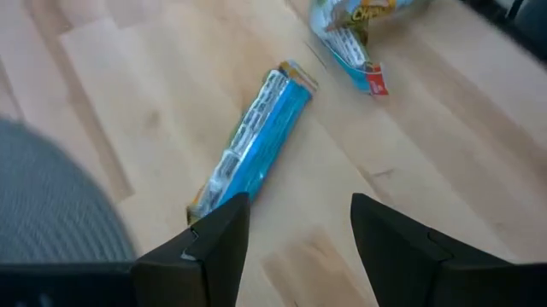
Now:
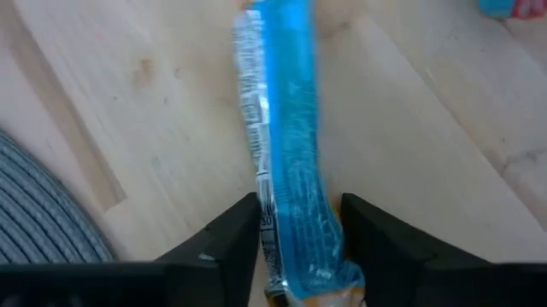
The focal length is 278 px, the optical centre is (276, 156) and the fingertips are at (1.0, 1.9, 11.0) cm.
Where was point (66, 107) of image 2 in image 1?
[102, 139]
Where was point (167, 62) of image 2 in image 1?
[169, 114]
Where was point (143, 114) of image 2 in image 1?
[150, 144]
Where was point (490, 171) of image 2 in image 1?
[362, 181]
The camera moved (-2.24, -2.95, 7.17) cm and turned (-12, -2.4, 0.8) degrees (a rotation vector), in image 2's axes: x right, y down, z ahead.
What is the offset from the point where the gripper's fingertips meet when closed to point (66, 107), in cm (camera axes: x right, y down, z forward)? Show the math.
Same point in image 1: (102, 139)
Lens distortion: small
Corrected for the turn = (102, 139) rotated by (12, 2.4, -0.8) degrees = (112, 83)
Disparity in x = 112 - 66 = 46 px
Pixels from centre = 112 - 276 = -164 px
Depth = (focal length * move right - pixels from centre * move ahead) / disparity = (278 * (-2.24) - (-164) * 7.17) / 46 = (-622.72 - (-1175.88)) / 46 = 553.16 / 46 = 12.0 cm
Right of the camera: about -9.2 cm
Down from the camera: about -2.2 cm
From the fingertips = (right, down, depth) - fingertips = (-9.2, -2.2, 12.0) - (1.0, 1.9, 11.0) = (-10.2, -4.1, 1.0) cm
Between the fingers? no
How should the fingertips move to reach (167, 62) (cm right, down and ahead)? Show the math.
Same point in image 1: (169, 114)
Lens distortion: small
Corrected for the turn = (169, 114) rotated by (12, 2.4, -0.8) degrees = (176, 54)
Disparity in x = 176 - 167 = 9 px, too small to triangulate
Depth by eye: about 12.5 cm
Right of the camera = (x - centre x) * depth / focal length = (167 - 276) * 12.5 / 278 = -4.9 cm
Down from the camera = (y - centre y) * depth / focal length = (62 - 156) * 12.5 / 278 = -4.2 cm
From the fingertips = (right, down, depth) - fingertips = (-4.9, -4.2, 12.5) - (1.0, 1.9, 11.0) = (-5.9, -6.1, 1.5) cm
Between the fingers? no
